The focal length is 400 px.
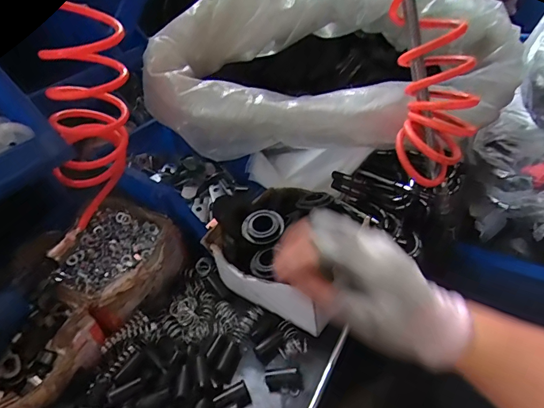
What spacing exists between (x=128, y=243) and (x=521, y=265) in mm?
549

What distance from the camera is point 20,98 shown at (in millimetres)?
439

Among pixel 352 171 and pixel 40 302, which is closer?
pixel 40 302

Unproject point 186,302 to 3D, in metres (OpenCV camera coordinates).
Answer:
(-0.099, 0.114, 0.460)

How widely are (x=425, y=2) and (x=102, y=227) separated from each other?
0.529 meters

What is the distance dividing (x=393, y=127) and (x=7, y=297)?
44.6 cm

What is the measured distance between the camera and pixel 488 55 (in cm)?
61.8

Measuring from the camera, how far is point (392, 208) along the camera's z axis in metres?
0.501

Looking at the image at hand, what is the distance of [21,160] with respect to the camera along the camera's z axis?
0.430 m

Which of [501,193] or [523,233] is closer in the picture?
[501,193]

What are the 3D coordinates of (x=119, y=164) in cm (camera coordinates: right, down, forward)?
(-19.7, -5.2, 51.2)

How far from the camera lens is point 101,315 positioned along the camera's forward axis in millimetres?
432

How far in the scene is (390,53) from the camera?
64.1cm

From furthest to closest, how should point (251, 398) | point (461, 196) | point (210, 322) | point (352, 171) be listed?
point (461, 196), point (352, 171), point (210, 322), point (251, 398)

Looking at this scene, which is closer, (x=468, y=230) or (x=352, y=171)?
(x=352, y=171)

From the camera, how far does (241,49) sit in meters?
0.583

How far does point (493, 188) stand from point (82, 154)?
0.608 m

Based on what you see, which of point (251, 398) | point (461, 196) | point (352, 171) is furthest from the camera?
point (461, 196)

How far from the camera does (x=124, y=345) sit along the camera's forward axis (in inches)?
16.78

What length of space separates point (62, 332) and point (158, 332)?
9.5 cm

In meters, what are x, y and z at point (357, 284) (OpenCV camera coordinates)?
(0.060, 0.056, 0.275)

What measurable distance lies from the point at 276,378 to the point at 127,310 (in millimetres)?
181

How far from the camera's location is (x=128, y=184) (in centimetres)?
51.9
